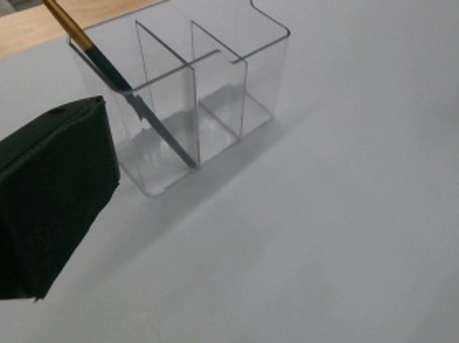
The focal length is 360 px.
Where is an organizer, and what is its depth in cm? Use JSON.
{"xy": [208, 63], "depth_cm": 19.9}
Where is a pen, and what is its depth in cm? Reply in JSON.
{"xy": [98, 56], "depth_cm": 20.0}
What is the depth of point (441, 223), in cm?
26.4
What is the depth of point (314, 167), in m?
0.284
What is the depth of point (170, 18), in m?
0.237
